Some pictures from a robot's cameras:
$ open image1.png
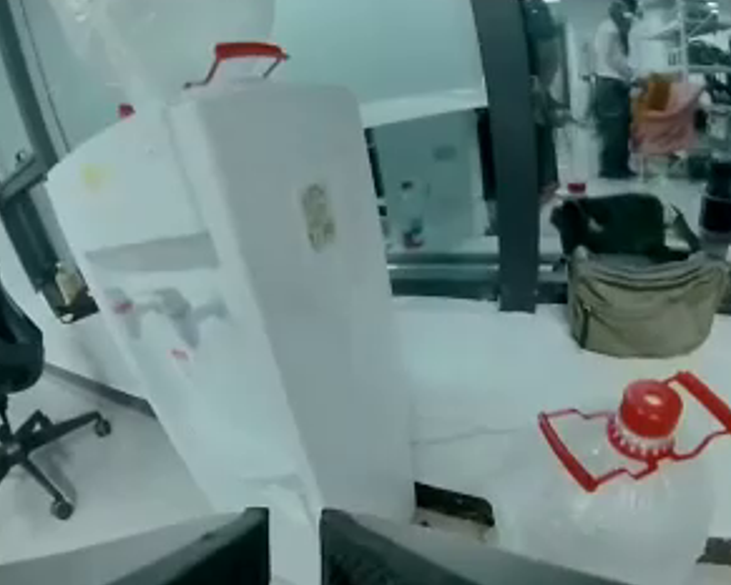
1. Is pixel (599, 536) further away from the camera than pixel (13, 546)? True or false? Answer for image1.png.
False.
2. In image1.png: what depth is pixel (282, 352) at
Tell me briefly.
332 mm or so.
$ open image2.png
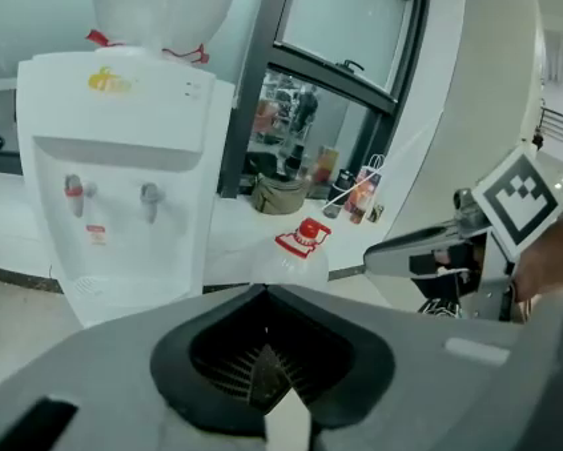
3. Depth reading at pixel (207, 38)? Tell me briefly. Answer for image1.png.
Roughly 318 mm.
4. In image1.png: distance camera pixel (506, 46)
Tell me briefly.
It's 593 mm away.
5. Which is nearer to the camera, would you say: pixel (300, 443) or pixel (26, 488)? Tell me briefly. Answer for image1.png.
Pixel (300, 443) is nearer.
